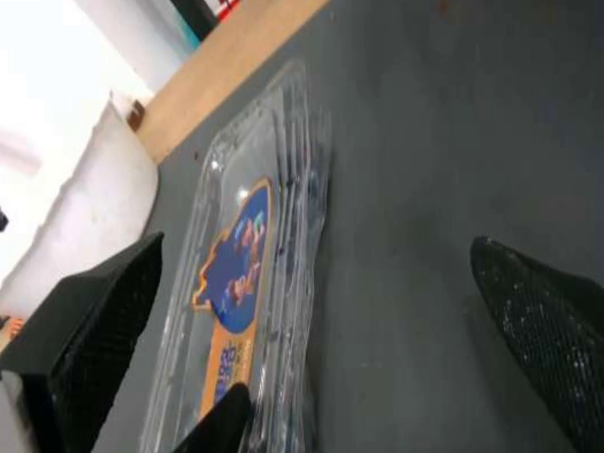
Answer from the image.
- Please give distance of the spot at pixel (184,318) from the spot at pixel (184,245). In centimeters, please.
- Somewhere around 6.6 cm.
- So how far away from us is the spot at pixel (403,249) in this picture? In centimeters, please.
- 18.2 cm or so.
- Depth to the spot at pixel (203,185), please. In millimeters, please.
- Estimated at 344 mm.
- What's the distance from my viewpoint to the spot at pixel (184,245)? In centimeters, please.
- Maybe 32.1 cm.
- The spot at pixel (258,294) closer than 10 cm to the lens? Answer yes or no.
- No.
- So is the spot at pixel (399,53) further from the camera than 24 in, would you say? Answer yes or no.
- No.
